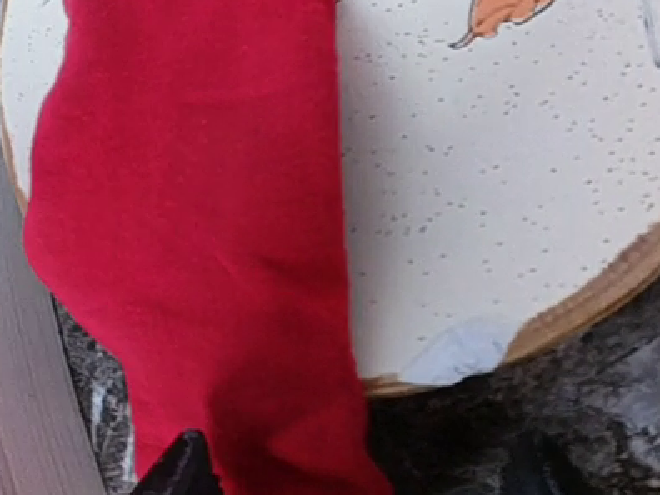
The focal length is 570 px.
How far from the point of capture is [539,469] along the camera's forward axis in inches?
2.83

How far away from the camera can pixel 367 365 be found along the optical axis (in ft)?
0.26

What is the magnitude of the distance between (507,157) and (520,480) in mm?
47

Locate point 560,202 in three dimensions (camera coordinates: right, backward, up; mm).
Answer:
(31, -73, 6)

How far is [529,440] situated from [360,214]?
0.149 feet

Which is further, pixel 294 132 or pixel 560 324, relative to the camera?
pixel 294 132

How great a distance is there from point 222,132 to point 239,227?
1.8 centimetres

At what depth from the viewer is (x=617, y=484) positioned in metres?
0.08

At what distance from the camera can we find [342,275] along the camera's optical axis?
8.4 centimetres

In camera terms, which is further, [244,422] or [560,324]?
[244,422]

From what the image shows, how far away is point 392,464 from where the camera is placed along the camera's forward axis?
0.10 meters

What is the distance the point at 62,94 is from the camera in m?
0.11

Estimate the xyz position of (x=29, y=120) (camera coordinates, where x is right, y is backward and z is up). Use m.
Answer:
(-0.080, -0.135, 0.034)

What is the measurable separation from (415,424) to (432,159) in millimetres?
49

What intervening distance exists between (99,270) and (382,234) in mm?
55

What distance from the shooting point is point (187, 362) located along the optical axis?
0.305 ft

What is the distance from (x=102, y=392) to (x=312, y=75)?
11.1 centimetres

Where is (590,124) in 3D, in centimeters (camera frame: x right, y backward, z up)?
(3.6, -7.3, 1.8)

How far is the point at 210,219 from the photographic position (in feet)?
0.30

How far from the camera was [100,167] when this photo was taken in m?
0.11

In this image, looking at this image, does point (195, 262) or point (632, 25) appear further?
point (195, 262)
